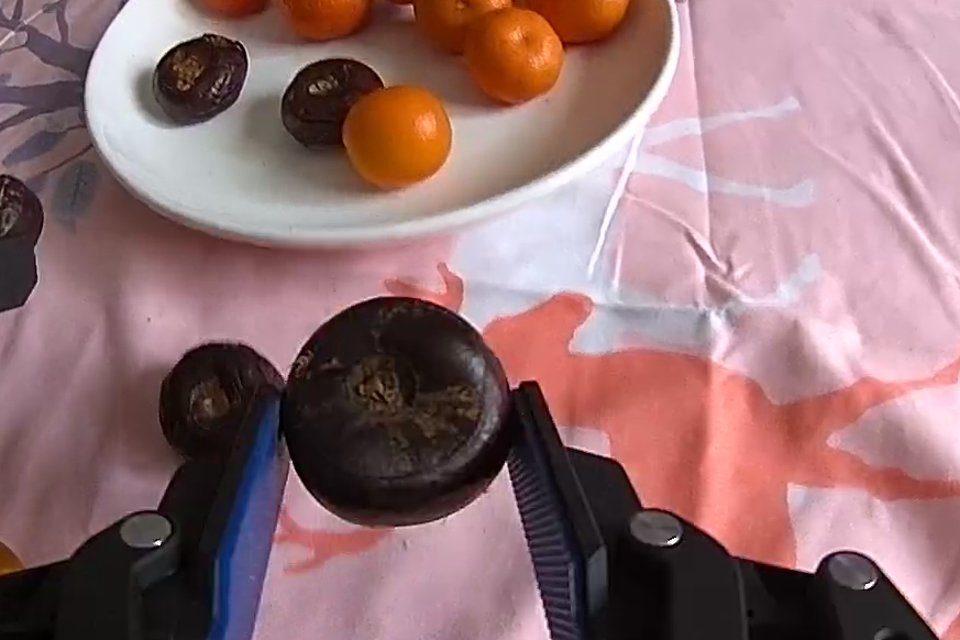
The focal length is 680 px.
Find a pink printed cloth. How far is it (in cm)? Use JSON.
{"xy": [861, 299], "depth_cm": 19.1}
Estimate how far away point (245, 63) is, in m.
0.28
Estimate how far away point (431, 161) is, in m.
0.23
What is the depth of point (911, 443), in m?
0.15
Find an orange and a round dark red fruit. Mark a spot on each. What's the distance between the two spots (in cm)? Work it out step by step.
Orange: at (397, 130), depth ≈ 22.3 cm
Round dark red fruit: at (397, 398), depth ≈ 10.9 cm
Gap across the image ≈ 6.1 cm
Depth gap = 22.3 - 10.9 = 11.4 cm
Straight-line distance = √(gap across the image² + depth gap²) = √(6.1² + 11.4²) = 12.9 cm
